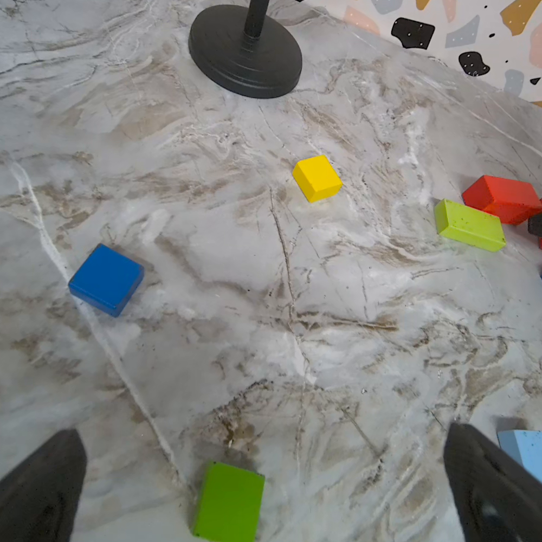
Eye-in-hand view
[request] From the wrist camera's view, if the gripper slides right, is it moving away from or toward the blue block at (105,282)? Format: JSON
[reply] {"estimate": "away from"}
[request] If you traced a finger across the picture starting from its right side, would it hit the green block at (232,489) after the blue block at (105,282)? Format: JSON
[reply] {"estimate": "no"}
